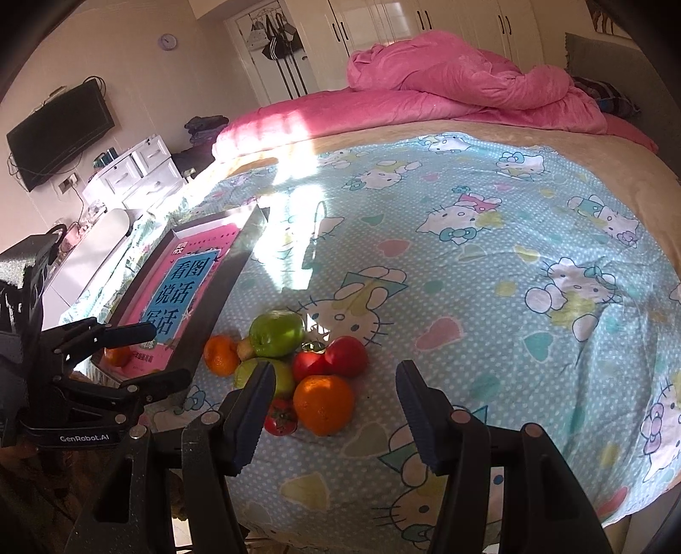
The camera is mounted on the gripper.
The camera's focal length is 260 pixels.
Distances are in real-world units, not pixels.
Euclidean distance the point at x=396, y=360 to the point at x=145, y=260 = 21.7 inches
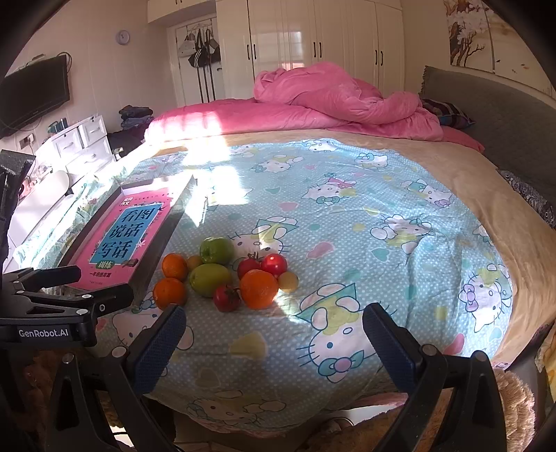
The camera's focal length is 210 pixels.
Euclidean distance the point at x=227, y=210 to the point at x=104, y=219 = 12.1 inches
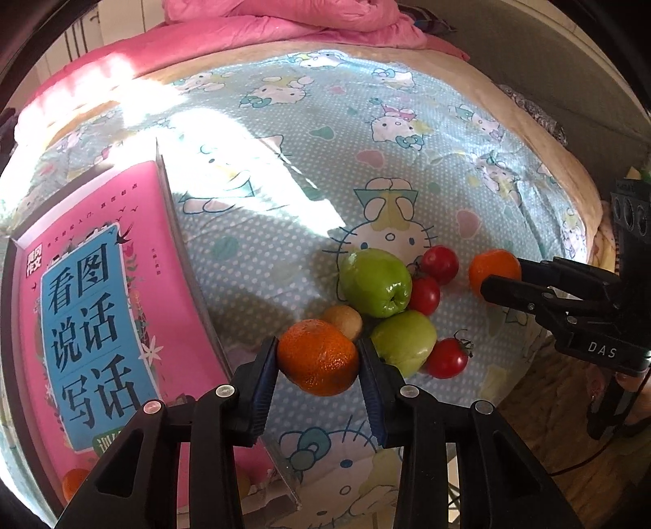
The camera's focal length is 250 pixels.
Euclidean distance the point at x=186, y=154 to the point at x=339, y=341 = 9.4 inches
